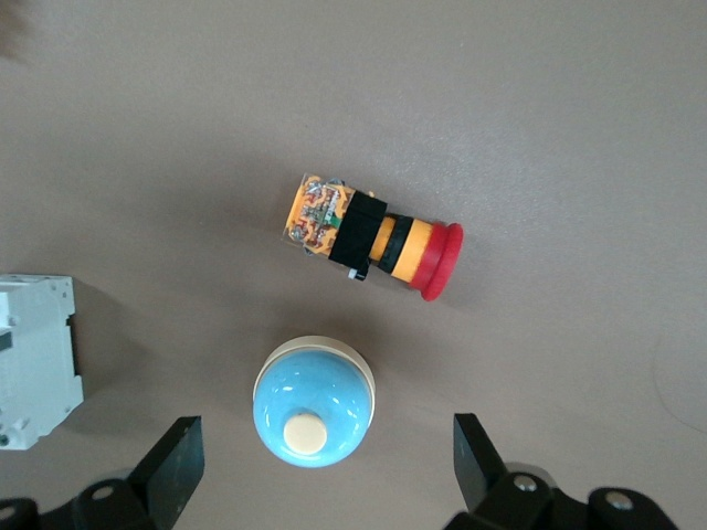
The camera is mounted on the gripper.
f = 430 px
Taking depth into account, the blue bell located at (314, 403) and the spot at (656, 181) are 7.7 inches apart.
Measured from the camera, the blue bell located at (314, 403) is 7.7 inches away.
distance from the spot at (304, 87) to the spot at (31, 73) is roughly 5.3 inches
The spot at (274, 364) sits 8.2 inches from the camera.
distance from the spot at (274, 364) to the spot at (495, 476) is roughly 4.9 inches
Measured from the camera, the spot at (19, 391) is 7.5 inches away.
